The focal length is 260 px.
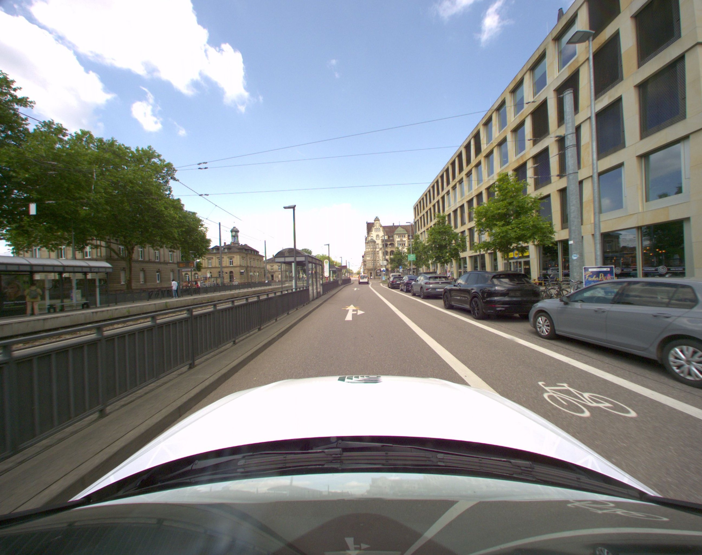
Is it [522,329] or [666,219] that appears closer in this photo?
[522,329]

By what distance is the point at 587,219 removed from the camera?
1728 cm

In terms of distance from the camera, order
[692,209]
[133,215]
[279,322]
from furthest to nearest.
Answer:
[133,215] → [692,209] → [279,322]

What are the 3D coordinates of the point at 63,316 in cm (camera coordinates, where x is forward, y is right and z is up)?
(1263, -1407, -190)

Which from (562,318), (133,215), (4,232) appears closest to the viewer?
(562,318)

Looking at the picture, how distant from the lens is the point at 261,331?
6.87m

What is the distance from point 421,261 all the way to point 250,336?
34.7 m

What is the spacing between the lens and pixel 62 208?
18447mm

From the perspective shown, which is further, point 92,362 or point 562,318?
point 562,318

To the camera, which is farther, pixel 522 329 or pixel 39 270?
pixel 39 270

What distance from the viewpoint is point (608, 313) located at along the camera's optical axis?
4.62m

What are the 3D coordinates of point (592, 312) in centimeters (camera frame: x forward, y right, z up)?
(495, 446, -69)

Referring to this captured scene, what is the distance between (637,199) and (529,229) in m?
6.19

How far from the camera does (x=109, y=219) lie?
25.7 m

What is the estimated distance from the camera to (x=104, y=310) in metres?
14.3

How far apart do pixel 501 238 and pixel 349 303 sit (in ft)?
28.7

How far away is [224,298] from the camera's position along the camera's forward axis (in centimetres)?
2612

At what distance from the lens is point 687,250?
12350mm

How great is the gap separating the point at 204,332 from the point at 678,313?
7172mm

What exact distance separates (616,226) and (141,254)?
192 feet

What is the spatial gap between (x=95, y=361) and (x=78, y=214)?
31.9 meters

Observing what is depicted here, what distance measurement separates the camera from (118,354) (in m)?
2.89

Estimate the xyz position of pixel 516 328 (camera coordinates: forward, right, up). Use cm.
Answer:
(731, 447, -143)
